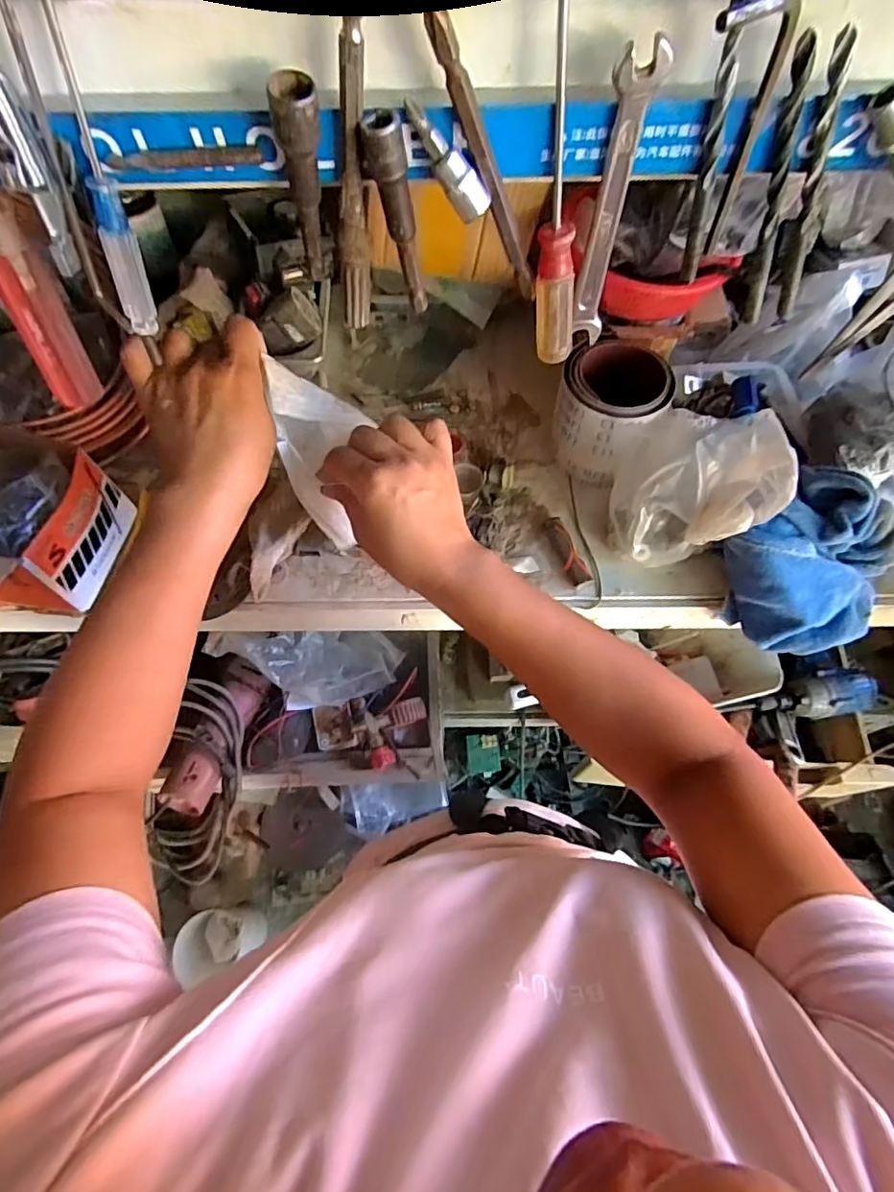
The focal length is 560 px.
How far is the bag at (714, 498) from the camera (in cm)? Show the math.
Edges: (611, 488), (797, 487)
Physical size parallel to the image plane ≈ 16.6 cm
Size in the image = √((797 − 611)² + (488 − 487)²) = 186 px
Distance = focal length × physical size ÷ size in the image = 560 × 16.6 ÷ 186 = 50.0 cm
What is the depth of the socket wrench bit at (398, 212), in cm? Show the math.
Edges: (381, 110), (414, 310)
Physical size parallel to the image plane ≈ 7.2 cm
Size in the image = √((414 − 381)² + (310 − 110)²) = 203 px
Distance = focal length × physical size ÷ size in the image = 560 × 7.2 ÷ 203 = 19.9 cm
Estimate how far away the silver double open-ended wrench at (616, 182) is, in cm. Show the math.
Edges: (656, 35), (577, 334)
Physical size parallel to the image plane ≈ 11.1 cm
Size in the image = √((656 − 577)² + (334 − 35)²) = 309 px
Distance = focal length × physical size ÷ size in the image = 560 × 11.1 ÷ 309 = 20.1 cm
